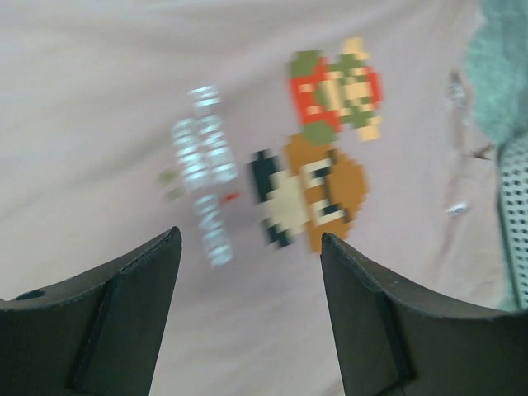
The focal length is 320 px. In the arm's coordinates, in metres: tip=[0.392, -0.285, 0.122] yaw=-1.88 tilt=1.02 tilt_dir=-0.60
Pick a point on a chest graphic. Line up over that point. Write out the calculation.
Chest graphic: at (318, 176)
Going straight down, the gripper lands at: (198, 232)
Error right in the picture ≈ 0.104 m
Error up in the picture ≈ 0.048 m
Picture right, in the arm's axes = (cos(yaw), sin(yaw)) = (cos(-1.88), sin(-1.88)) = (-0.304, -0.953)
Picture up, in the arm's axes = (-sin(yaw), cos(yaw)) = (0.953, -0.304)
Move = error right × picture right + error up × picture up = 0.104 × (-0.304, -0.953) + 0.048 × (0.953, -0.304) = (0.014, -0.114) m
New position = tip + move = (0.392, -0.285) + (0.014, -0.114) = (0.406, -0.399) m
Length of the move = √(0.014² + (-0.114)²) = 0.115 m
Lined up to begin with (within 0.02 m)? 0.115 ≥ 0.02, so no
